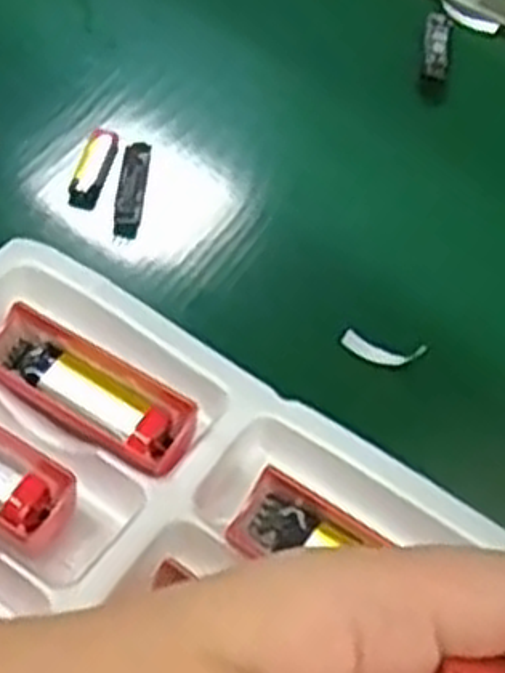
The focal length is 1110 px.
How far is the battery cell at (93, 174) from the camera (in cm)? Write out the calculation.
Edge pixels: (109, 129), (75, 208)
Actual size ~ 5.2 cm
Size in pixels = sqrt((109 - 75)**2 + (208 - 129)**2) = 86 px
Distance from the camera = focal length * actual size / size in pixels = 1110 * 5.2 / 86 = 67.1 cm
